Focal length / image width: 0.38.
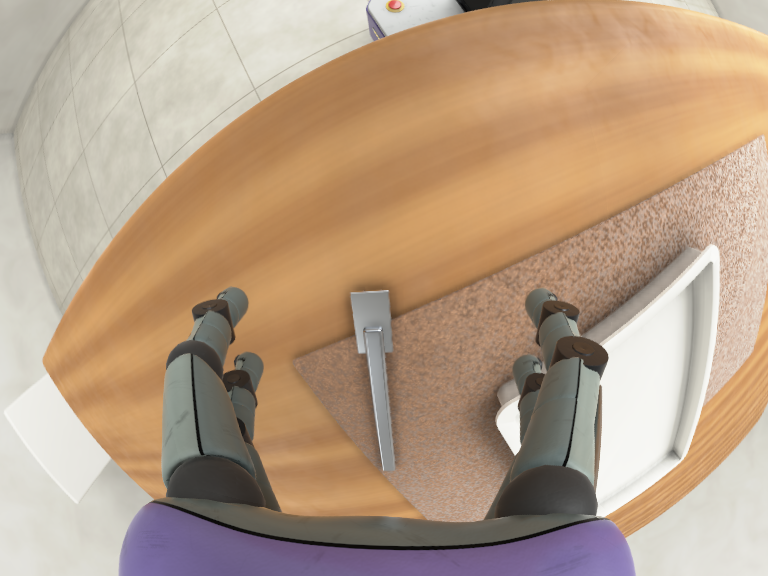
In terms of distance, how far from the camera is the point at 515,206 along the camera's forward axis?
0.192 m

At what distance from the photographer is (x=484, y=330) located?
8.64 inches

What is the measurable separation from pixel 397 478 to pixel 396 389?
14.3 centimetres

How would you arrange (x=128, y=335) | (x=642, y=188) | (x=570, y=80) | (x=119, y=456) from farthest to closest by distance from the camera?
(x=119, y=456) → (x=128, y=335) → (x=642, y=188) → (x=570, y=80)

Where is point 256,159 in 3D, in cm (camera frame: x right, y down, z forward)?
(-9.3, -9.4, 18.5)

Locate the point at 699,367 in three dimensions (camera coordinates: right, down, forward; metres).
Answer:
(0.415, 0.105, 0.208)

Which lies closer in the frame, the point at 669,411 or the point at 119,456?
the point at 669,411

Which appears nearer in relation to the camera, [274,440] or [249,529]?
[249,529]

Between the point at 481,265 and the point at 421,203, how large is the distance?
6.4cm

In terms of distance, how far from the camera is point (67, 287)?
1075 mm

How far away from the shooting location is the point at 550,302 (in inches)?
4.15

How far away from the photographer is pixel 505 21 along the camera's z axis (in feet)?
0.462

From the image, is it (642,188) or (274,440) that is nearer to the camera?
(642,188)

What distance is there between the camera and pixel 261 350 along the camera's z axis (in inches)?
9.41

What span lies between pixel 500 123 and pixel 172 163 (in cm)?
121.3

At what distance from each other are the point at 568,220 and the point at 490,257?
0.242 ft

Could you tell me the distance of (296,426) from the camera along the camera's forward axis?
0.270 metres

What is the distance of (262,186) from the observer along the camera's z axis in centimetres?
19.2

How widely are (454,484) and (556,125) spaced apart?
0.387 meters

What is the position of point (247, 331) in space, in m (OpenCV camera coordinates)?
(-0.119, 0.038, 0.233)

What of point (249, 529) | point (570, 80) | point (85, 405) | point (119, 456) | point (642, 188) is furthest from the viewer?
point (119, 456)

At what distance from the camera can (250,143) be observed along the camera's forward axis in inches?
7.11

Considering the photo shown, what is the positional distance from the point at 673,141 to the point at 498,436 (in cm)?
35.8
